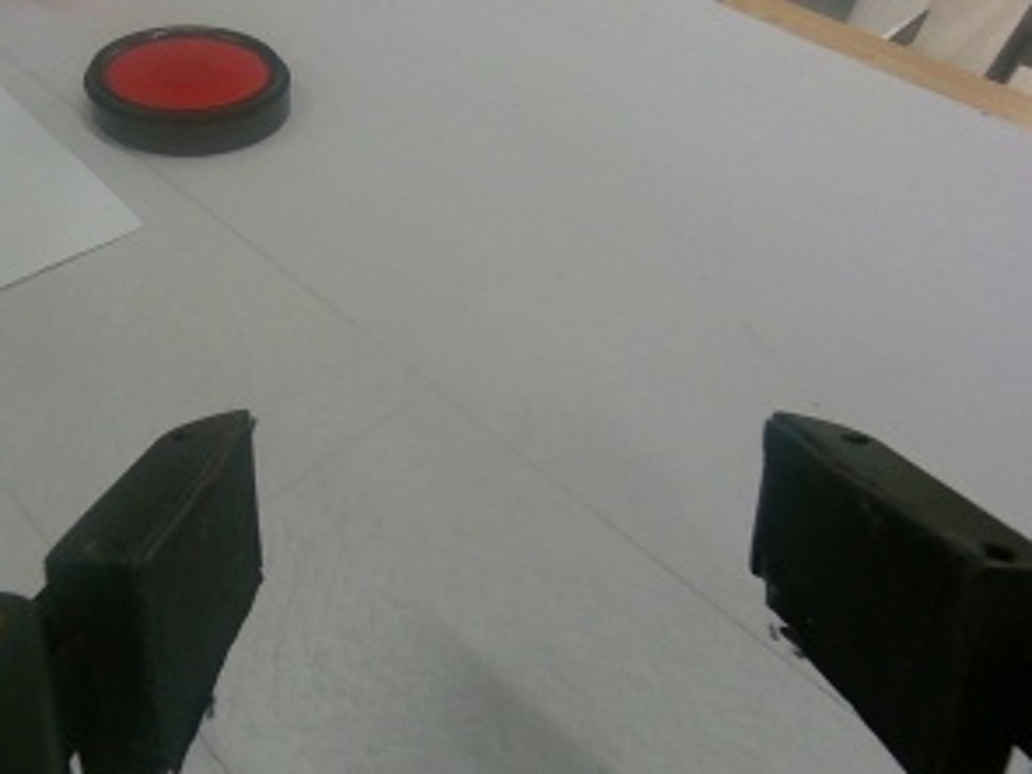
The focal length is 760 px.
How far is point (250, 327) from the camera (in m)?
0.202
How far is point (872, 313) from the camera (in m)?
0.229
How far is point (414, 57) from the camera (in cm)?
31.2
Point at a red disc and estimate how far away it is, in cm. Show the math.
Position in the image: (180, 75)
Edges: (106, 73), (271, 73)
Apparent size = 271 - 106 = 165 px
Actual size ~ 5.5 cm
Distance = focal length * actual size / apparent size = 760 * 5.5 / 165 = 25.3 cm
